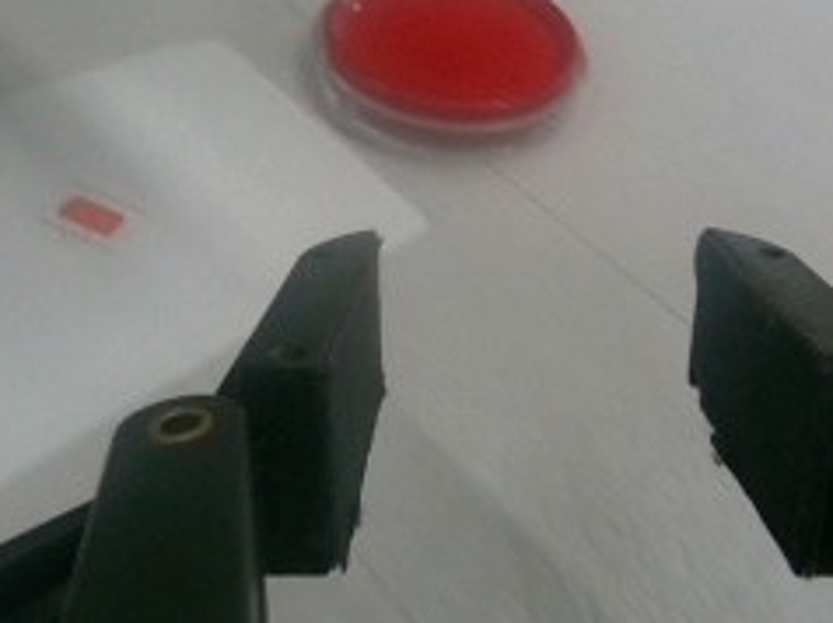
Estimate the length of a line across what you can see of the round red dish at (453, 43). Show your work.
Actual span ≈ 7.2 cm
Edge pixels: (327, 47), (579, 47)
Span in the image = 579 - 327 = 252 px
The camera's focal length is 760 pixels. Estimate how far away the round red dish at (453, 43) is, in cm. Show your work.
Depth = focal length × actual span / span in the image = 760 × 7.2 / 252 = 21.7 cm
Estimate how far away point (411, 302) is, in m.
0.17
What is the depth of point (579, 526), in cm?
14.3
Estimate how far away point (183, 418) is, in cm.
6.7
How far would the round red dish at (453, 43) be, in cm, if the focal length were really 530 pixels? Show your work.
Depth = focal length × actual span / span in the image = 530 × 7.2 / 252 = 15.1 cm
